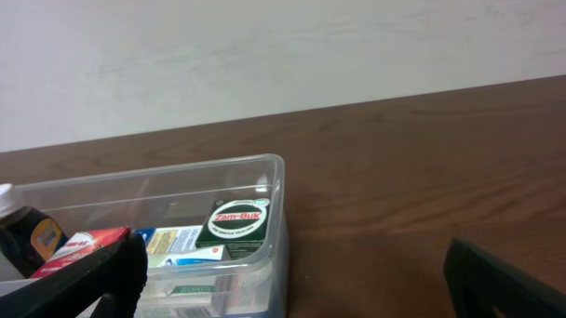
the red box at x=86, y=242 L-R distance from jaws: 21.9 cm left
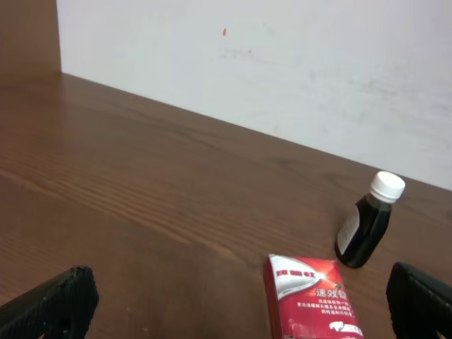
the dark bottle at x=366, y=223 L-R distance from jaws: 14.1 cm right
